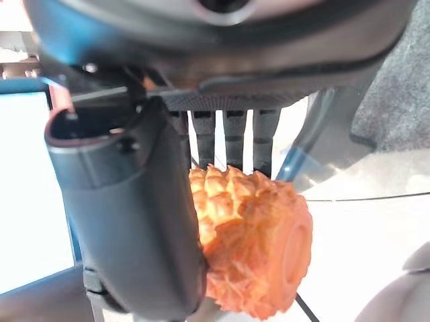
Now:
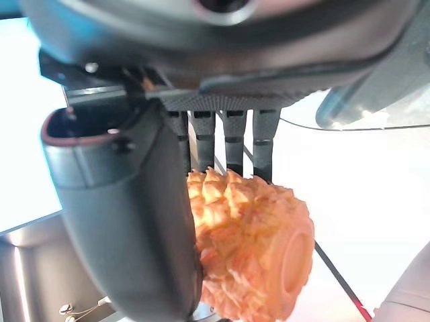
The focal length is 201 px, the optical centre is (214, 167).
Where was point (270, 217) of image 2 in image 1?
moved
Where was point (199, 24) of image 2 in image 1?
on the gripper
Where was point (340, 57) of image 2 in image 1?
on the gripper
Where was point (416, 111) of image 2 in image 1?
[338, 190]
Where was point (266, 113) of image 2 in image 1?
on the gripper
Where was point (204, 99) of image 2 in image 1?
on the gripper
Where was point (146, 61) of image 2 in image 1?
on the gripper
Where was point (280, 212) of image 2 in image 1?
moved
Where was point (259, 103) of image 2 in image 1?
on the gripper
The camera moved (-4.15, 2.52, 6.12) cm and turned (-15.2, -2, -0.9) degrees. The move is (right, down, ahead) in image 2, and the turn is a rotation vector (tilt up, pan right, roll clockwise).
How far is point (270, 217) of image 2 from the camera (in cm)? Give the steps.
In image 1: it moved, so can't triangulate
Depth ≈ 10.6 cm
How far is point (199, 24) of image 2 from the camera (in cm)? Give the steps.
In image 1: it moves with the camera, so can't triangulate
Depth ≈ 4.1 cm
